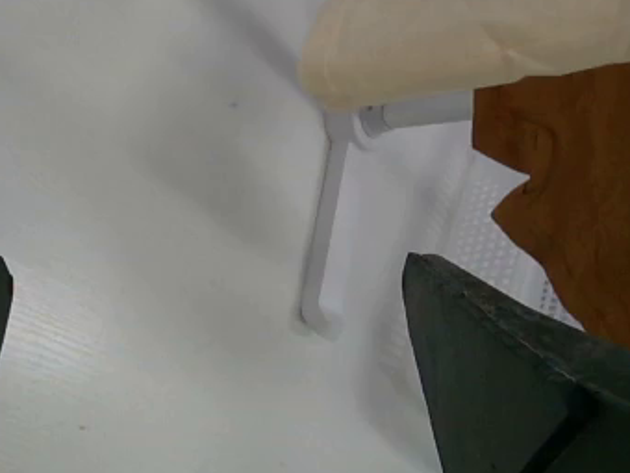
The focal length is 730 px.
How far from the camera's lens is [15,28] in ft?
1.26

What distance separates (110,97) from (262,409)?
10.08 inches

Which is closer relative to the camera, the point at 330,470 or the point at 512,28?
the point at 512,28

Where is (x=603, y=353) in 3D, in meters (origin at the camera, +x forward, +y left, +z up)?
(0.097, -0.036, -0.015)

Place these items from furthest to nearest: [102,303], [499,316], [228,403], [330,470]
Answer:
[330,470], [228,403], [102,303], [499,316]

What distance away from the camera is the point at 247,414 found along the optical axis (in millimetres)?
534

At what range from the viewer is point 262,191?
546 mm

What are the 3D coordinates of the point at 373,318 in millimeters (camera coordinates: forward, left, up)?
(659, -50, -71)

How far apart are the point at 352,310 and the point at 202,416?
0.605 ft

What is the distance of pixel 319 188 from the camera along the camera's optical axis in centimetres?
59.9

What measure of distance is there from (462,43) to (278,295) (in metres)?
0.29

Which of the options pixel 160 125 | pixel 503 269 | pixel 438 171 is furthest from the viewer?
pixel 503 269

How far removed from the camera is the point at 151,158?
1.515 feet

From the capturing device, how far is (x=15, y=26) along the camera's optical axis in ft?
1.26

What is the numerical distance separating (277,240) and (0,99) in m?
0.24

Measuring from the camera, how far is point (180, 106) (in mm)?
481

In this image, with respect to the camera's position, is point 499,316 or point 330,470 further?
point 330,470

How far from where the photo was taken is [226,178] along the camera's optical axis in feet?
1.70

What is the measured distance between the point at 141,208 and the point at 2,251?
9.9cm

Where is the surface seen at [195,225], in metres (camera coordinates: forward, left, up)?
(0.494, 0.083, 0.008)

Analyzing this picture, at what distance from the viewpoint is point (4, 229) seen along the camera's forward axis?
15.06 inches

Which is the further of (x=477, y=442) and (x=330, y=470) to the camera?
(x=330, y=470)

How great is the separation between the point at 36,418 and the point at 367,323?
1.066 feet
